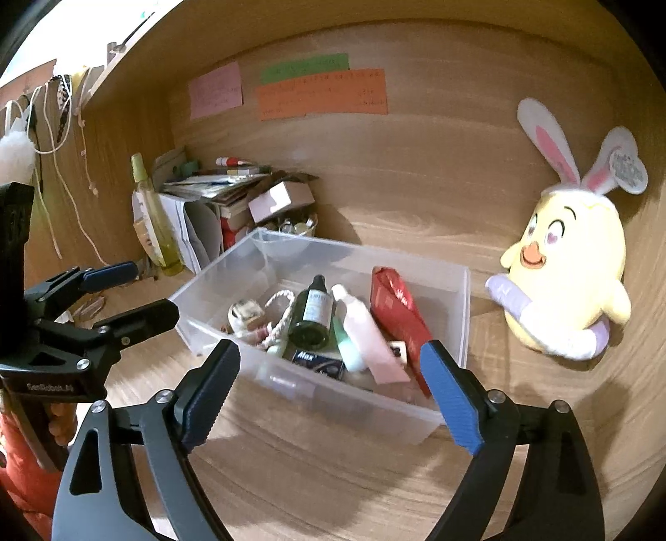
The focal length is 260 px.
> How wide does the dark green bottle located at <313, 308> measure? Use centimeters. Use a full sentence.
The dark green bottle located at <313, 308> measures 3.6 cm across.
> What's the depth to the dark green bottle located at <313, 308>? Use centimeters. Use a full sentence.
The camera is separated from the dark green bottle located at <313, 308> by 24.4 cm.
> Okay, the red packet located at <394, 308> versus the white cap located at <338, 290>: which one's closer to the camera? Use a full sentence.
Comparing how far the red packet located at <394, 308> and the white cap located at <338, 290> are from the camera, the nearer is the red packet.
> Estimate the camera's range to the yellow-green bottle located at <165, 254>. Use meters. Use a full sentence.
The z-distance from the camera to the yellow-green bottle located at <165, 254> is 0.376 m.
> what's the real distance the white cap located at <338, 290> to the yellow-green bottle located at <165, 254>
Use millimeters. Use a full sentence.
The straight-line distance between the white cap located at <338, 290> and the yellow-green bottle located at <165, 254> is 306 mm.
